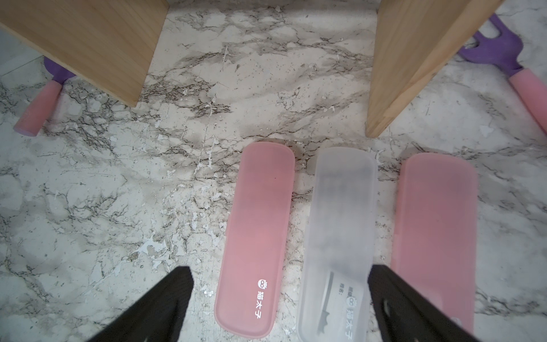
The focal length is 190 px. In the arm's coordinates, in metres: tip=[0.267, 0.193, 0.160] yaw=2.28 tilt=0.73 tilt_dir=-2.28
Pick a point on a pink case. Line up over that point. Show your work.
Pink case: at (249, 282)
Going straight down, the gripper lands at: (292, 244)
Error right in the picture ≈ -0.052 m
Error up in the picture ≈ -0.039 m
Picture right, in the arm's axes = (cos(yaw), sin(yaw)) = (cos(2.28), sin(2.28)) = (-0.651, 0.759)
Picture up, in the arm's axes = (-sin(yaw), cos(yaw)) = (-0.759, -0.651)
Move = error right * picture right + error up * picture up = -0.052 * (-0.651, 0.759) + (-0.039) * (-0.759, -0.651) = (0.063, -0.014) m
Target = tip + move = (0.267, 0.193) + (0.063, -0.014) = (0.330, 0.179) m
Length of the move = sqrt(0.063^2 + (-0.014)^2) = 0.065 m
Lined up before moving (within 0.02 m)? 0.065 >= 0.02, so no
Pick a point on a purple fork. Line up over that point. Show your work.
Purple fork: at (498, 50)
Going straight down, the gripper lands at: (292, 244)
Error right in the picture ≈ 0.274 m
Error up in the picture ≈ 0.230 m
Picture right, in the arm's axes = (cos(yaw), sin(yaw)) = (cos(2.28), sin(2.28)) = (-0.651, 0.759)
Picture up, in the arm's axes = (-sin(yaw), cos(yaw)) = (-0.759, -0.651)
Move = error right * picture right + error up * picture up = 0.274 * (-0.651, 0.759) + 0.230 * (-0.759, -0.651) = (-0.353, 0.058) m
Target = tip + move = (0.267, 0.193) + (-0.353, 0.058) = (-0.086, 0.251) m
Length of the move = sqrt((-0.353)^2 + 0.058^2) = 0.358 m
Lined up before moving (within 0.02 m)? 0.358 >= 0.02, so no
